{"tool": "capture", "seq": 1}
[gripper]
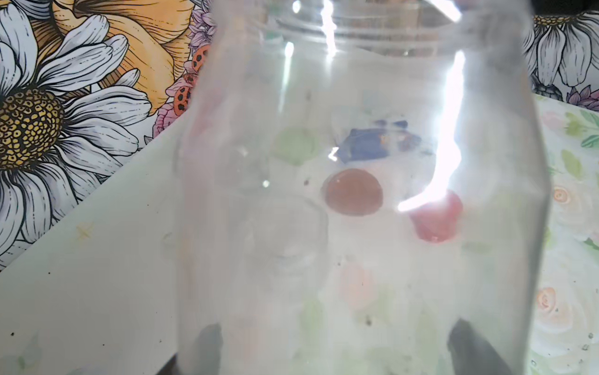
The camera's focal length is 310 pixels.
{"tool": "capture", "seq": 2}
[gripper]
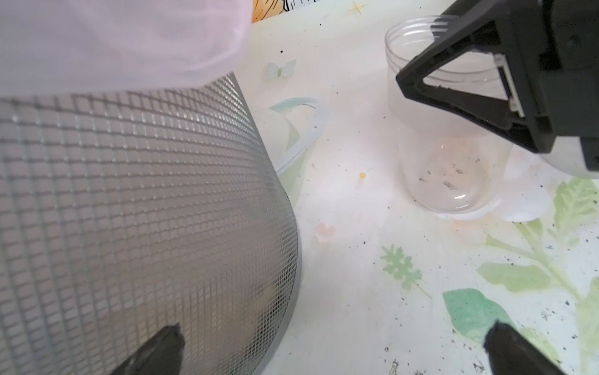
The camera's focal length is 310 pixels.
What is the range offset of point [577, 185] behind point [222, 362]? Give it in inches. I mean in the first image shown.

3.4 inches

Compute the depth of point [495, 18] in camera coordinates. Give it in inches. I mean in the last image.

3.8 inches

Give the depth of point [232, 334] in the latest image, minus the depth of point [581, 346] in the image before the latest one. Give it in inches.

-5.2 inches

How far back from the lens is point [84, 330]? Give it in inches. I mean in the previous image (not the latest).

16.5 inches

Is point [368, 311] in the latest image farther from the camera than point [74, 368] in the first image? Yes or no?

No

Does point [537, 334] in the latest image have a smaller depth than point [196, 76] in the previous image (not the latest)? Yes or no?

Yes

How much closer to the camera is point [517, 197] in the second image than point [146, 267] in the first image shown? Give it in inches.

8.7 inches

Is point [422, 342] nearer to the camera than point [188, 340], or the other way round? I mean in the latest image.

Point [188, 340]

